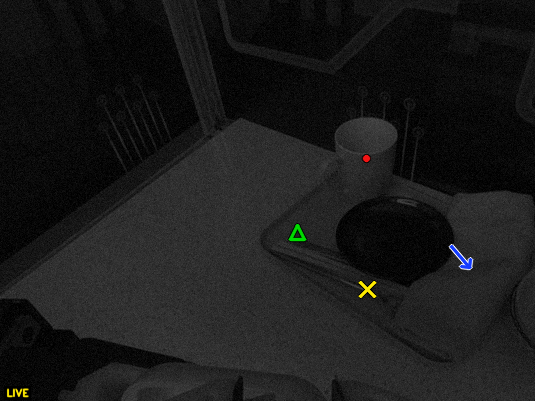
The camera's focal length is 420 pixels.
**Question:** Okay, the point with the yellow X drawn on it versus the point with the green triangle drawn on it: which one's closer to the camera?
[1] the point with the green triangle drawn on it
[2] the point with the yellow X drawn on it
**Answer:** 2

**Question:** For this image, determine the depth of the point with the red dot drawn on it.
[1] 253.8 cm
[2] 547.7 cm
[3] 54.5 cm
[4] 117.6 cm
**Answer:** 3

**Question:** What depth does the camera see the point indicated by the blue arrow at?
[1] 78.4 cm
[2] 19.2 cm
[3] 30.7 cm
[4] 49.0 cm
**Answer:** 4

